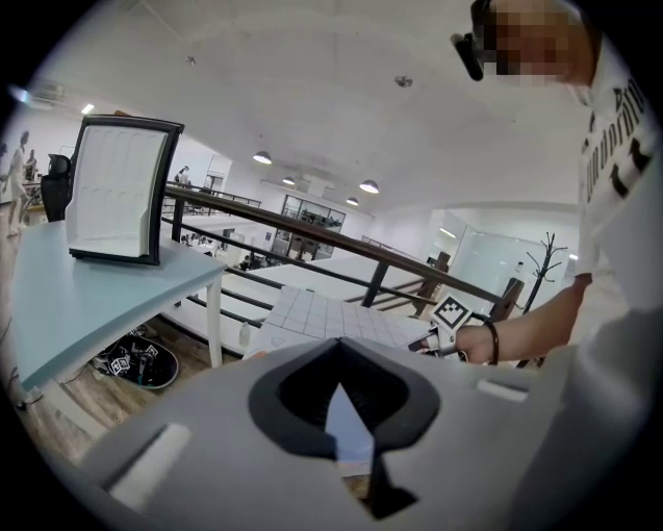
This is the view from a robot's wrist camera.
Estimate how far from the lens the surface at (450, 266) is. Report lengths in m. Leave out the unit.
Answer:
3.67
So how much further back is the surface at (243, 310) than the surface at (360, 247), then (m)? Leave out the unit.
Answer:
0.34
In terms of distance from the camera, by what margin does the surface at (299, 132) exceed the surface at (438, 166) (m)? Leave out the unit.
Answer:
0.84
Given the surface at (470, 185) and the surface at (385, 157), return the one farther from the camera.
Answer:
surface at (385, 157)
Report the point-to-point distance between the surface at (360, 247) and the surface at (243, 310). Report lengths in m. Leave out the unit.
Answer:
1.09
